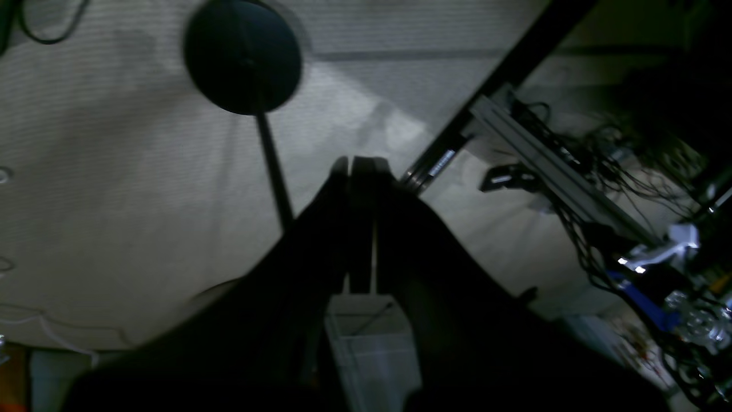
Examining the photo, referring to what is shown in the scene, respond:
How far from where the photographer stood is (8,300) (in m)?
0.31

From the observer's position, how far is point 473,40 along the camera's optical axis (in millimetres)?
266

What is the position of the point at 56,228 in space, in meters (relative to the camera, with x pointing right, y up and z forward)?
(-0.275, -0.020, 0.273)

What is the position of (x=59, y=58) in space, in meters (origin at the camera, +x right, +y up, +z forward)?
(-0.197, 0.095, 0.197)

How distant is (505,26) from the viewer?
266 mm

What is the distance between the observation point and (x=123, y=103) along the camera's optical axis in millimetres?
226

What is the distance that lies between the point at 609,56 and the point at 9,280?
639 mm

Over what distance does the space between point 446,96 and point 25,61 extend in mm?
308

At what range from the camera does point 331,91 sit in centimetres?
25.9

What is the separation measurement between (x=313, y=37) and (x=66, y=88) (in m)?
0.17

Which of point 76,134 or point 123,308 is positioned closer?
point 76,134

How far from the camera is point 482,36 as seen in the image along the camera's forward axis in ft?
0.87

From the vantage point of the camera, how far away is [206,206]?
0.31m

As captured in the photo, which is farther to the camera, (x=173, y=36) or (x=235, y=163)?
(x=235, y=163)

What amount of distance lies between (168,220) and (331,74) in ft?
0.69

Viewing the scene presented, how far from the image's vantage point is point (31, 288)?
0.31 metres

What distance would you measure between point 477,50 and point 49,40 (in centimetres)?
30.6

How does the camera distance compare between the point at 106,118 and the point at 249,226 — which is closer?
the point at 106,118

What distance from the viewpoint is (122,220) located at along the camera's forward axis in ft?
0.95

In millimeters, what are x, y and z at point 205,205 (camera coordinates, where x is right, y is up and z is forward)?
(-159, 1, 307)

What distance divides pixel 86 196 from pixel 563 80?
0.47 meters
